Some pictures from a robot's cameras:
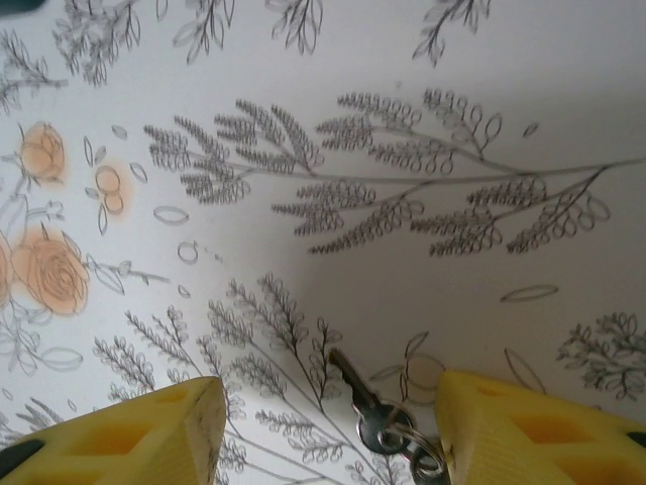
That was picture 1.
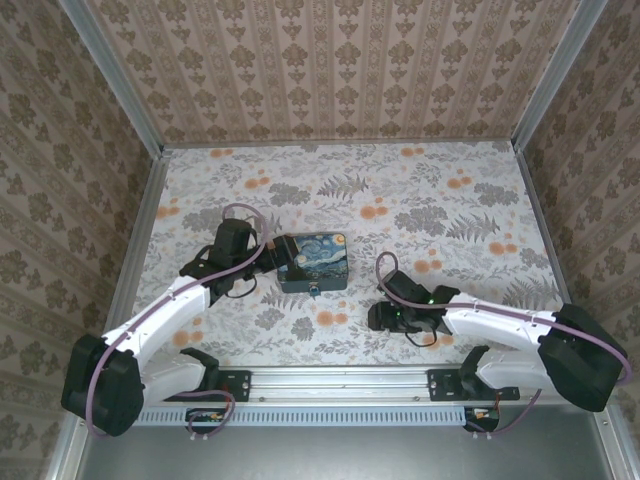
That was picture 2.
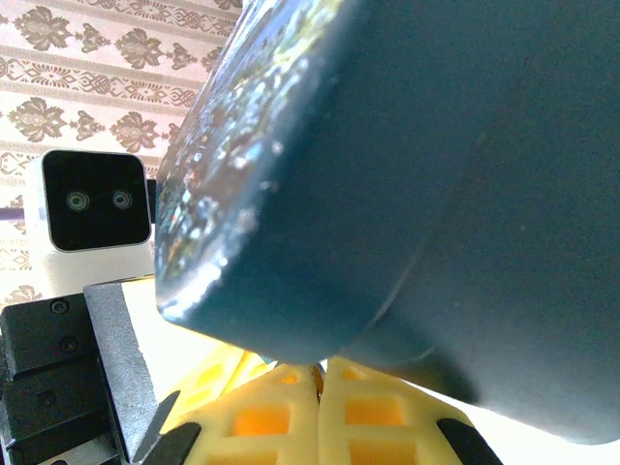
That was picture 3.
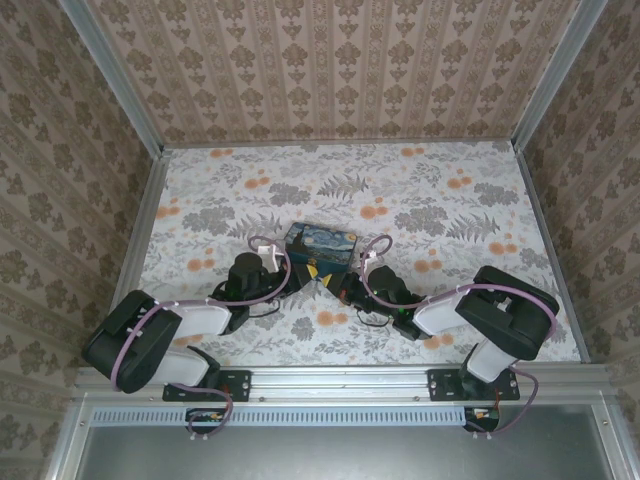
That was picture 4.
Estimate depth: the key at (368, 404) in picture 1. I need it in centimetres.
That's 10.0 cm.

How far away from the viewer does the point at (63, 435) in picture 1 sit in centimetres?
Its depth is about 6.5 cm.

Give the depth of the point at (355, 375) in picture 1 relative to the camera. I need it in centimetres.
Around 9.9 cm.

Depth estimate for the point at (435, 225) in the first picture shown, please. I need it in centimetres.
Depth: 8.5 cm.

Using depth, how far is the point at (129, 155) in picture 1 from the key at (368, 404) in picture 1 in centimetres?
9.2 cm

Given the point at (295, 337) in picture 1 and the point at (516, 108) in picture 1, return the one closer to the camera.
The point at (516, 108) in picture 1 is closer.

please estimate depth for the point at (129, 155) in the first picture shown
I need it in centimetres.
Close to 10.8 cm.

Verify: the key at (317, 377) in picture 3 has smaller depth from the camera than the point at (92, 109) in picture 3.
Yes

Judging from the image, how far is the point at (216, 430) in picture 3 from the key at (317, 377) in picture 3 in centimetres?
Roughly 2.4 cm.

